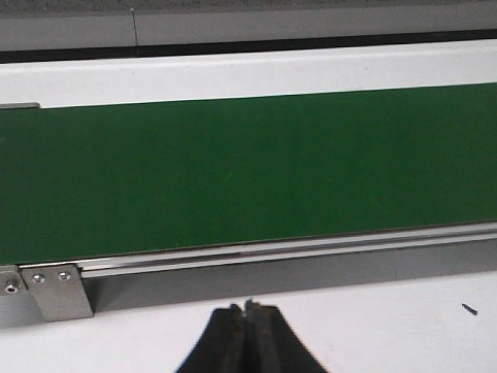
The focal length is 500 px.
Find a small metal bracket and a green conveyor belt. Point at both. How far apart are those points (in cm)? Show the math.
Small metal bracket: at (54, 285), depth ≈ 33.4 cm
Green conveyor belt: at (52, 184), depth ≈ 36.0 cm
Gap in the image plane ≈ 6.9 cm
Depth gap = 36.0 - 33.4 = 2.6 cm
Straight-line distance = sqrt(gap in the image plane^2 + depth gap^2) = sqrt(6.9^2 + 2.6^2) = 7.4 cm
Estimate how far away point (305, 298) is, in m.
0.396
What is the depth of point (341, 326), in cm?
38.4
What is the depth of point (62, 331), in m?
0.367
